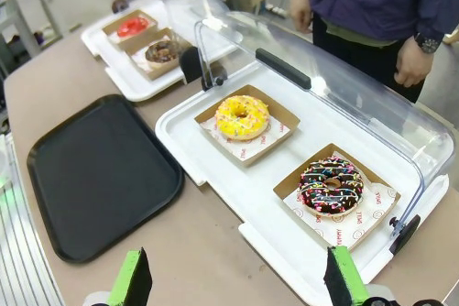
Input: Looking at the gripper camera image, is the yellow donut at (243, 115) narrower than 0.06 meters? Answer in JSON.
Output: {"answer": false}
Input: Moving the sprinkled donut at (330, 185) horizontally to reach the black tray at (104, 175): right or left? Answer in JSON.
Output: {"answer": "left"}
Input: Which direction, right or left, gets the yellow donut at (243, 115) over to the black tray at (104, 175)? Answer in JSON.
Output: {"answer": "left"}
Input: Going by the picture alone, is the yellow donut at (243, 115) up or down from the sprinkled donut at (330, 185)? One word. Answer in JSON.
Output: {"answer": "up"}
Input: Is the sprinkled donut at (330, 185) narrower than 0.07 meters or not? Answer in JSON.
Output: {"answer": false}
